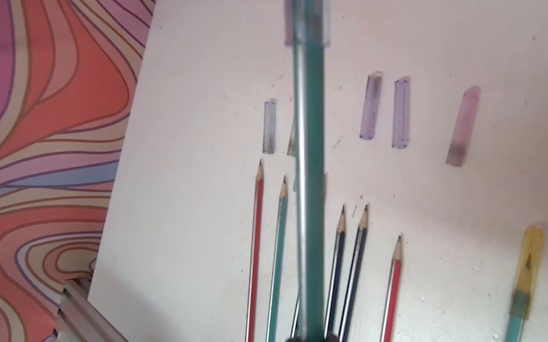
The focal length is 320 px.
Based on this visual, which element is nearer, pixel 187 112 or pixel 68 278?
pixel 187 112

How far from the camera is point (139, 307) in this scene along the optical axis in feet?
1.347

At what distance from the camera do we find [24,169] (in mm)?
489

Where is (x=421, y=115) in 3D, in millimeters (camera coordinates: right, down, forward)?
(110, -39, 227)

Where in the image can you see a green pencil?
(314,132)

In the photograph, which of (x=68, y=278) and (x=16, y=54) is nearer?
(x=16, y=54)

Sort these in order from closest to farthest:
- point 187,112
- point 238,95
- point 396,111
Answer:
1. point 396,111
2. point 238,95
3. point 187,112

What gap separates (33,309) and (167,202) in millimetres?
293

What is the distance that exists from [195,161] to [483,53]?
0.303 metres

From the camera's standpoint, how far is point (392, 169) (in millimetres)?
235

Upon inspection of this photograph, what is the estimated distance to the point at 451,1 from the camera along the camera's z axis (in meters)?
0.226

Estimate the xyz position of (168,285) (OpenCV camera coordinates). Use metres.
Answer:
(-0.116, 0.120, 0.383)

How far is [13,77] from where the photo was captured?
0.465 metres

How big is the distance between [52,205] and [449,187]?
1.753 feet

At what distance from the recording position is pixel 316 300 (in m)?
0.086

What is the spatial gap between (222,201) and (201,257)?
6.0 centimetres

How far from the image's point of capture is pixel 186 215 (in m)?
0.383

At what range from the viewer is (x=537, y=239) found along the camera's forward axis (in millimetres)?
170
